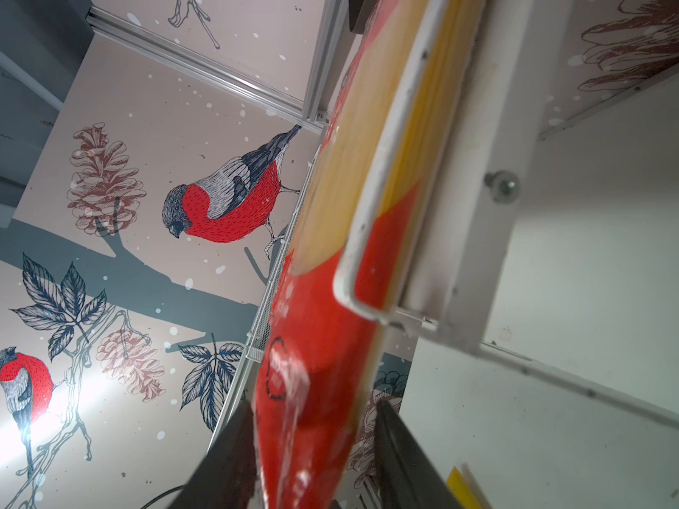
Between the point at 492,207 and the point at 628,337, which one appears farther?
the point at 628,337

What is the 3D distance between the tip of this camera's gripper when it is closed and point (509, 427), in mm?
433

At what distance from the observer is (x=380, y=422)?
87mm

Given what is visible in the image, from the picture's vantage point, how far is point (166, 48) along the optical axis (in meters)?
0.628

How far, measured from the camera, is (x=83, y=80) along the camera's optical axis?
0.599 metres

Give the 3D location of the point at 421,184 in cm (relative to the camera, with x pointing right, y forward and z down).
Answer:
(2.2, 8.1, -1.8)

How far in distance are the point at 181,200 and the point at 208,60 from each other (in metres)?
0.318

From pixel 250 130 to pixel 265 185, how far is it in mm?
137

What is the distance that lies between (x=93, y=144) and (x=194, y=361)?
20.49 inches

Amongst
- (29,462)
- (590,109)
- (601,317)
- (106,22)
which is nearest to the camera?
(601,317)

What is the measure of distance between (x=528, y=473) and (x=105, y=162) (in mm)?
917

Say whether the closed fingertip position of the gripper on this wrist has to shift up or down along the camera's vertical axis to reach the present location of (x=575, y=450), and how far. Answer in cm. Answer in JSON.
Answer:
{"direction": "down", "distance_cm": 15.1}

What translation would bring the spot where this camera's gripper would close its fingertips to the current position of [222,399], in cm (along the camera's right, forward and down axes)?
(-26.1, 54.2, 26.2)

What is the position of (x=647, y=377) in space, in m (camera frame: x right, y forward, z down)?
(0.296, 0.308, 0.111)

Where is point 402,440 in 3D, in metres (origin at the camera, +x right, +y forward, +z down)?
(0.016, 0.077, 0.045)

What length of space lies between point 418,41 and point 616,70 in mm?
546

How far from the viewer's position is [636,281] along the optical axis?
34.1 cm

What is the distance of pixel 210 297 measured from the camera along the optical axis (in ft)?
2.122

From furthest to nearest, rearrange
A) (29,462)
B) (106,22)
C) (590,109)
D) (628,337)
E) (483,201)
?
(106,22)
(29,462)
(590,109)
(628,337)
(483,201)

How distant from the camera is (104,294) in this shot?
1.942 feet

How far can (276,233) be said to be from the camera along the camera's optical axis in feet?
2.271

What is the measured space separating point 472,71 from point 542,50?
16 millimetres

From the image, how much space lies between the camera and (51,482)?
0.542 meters

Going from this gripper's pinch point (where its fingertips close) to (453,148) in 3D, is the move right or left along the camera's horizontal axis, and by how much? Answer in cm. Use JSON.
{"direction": "right", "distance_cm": 4.1}

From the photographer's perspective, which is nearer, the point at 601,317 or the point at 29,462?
the point at 601,317

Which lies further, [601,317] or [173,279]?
[173,279]

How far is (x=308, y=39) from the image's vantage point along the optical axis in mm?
533
